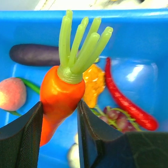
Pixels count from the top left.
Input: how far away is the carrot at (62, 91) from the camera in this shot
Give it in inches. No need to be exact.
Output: ~5 inches.
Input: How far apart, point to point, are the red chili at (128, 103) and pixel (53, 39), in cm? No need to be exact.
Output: ~19 centimetres.
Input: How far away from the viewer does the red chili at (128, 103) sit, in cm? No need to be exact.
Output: ~29 centimetres.
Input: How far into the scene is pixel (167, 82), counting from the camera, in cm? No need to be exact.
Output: ~27 centimetres.
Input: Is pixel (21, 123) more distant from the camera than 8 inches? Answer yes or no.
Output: No.
